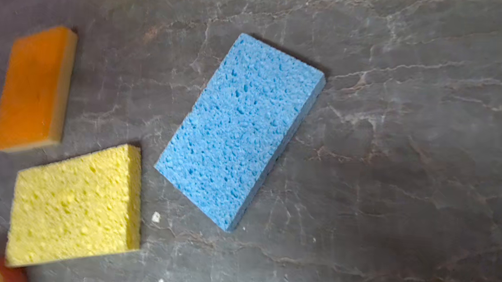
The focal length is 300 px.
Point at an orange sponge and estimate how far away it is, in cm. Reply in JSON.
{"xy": [31, 108], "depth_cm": 28.8}
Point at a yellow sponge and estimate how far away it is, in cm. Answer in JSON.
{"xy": [74, 217], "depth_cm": 23.9}
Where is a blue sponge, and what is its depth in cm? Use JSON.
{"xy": [224, 148], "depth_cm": 21.6}
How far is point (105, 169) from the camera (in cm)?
24.2
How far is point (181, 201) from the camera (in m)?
0.231
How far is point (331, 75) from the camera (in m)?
0.220
